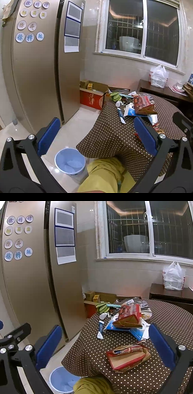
Give the depth of the round table at pixel (172, 323) relative to the camera.
Answer:
38.8cm.
From the camera's point of view, is the red carton at pixel (129, 315) more than 20cm away?
Answer:
Yep.
At what distance from the camera does the point at (125, 357) appear?
Answer:
I'd estimate 25.0cm.
Give me the depth of the point at (119, 294).
Answer:
Estimated at 157.8cm.
